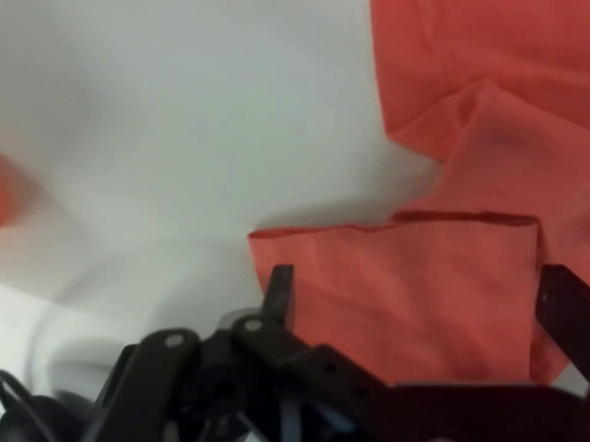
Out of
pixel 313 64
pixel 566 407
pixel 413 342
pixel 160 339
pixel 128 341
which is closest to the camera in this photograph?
pixel 566 407

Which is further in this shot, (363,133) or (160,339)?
(363,133)

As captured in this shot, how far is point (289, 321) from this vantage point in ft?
0.45

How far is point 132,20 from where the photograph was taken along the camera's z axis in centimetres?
14.8

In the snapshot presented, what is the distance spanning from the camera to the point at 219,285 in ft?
0.64

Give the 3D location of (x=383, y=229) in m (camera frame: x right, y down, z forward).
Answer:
(0.034, 0.003, 0.171)

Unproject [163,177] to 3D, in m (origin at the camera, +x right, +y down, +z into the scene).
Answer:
(-0.049, -0.016, 0.173)

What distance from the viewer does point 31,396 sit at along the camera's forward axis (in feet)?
0.72

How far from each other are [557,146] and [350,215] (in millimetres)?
76

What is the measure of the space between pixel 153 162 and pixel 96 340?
9.7 cm

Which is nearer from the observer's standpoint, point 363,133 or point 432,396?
point 432,396

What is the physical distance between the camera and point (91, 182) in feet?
0.58

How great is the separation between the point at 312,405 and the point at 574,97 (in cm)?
12.9

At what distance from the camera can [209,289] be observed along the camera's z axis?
7.74 inches

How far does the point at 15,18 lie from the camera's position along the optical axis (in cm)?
15.1

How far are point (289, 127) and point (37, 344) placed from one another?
16.0 centimetres

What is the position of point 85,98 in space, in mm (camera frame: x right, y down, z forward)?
(-72, -42, 162)

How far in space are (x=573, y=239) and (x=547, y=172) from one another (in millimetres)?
31

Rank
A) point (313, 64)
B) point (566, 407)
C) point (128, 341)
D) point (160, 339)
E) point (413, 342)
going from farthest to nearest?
point (128, 341) > point (413, 342) > point (313, 64) > point (160, 339) > point (566, 407)

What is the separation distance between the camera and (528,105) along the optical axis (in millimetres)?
141

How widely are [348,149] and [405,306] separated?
7.0 cm

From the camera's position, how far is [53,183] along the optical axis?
0.585ft

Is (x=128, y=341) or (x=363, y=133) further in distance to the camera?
(x=128, y=341)
